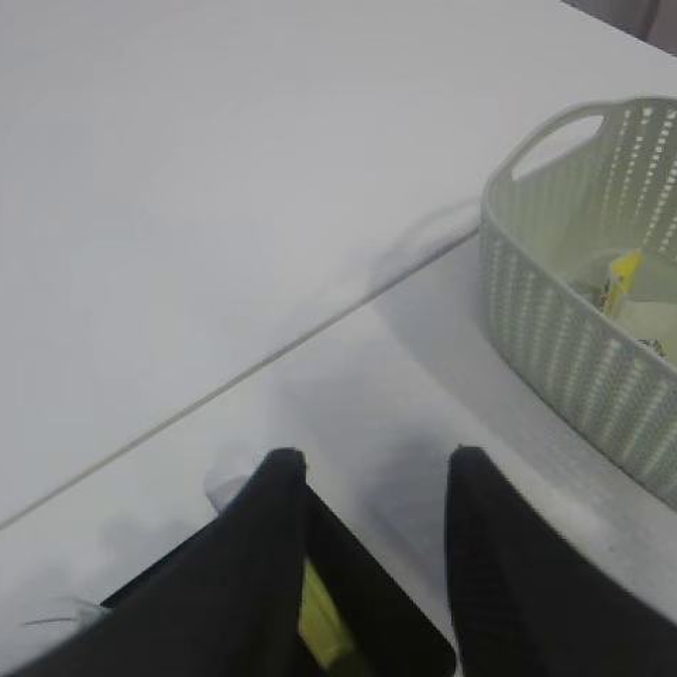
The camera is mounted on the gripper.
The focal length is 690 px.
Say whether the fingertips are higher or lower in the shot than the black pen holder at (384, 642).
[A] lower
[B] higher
B
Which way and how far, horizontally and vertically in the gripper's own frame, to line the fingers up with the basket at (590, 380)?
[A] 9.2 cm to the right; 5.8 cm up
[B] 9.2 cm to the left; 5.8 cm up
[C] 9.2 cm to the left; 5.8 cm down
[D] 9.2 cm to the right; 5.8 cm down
D
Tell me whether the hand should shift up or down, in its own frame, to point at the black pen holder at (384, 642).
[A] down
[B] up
A
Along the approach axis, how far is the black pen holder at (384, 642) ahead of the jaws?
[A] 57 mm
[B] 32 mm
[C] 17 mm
A
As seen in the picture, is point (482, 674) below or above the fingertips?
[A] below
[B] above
A
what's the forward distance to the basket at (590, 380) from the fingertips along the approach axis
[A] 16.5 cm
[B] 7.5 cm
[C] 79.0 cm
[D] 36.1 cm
A
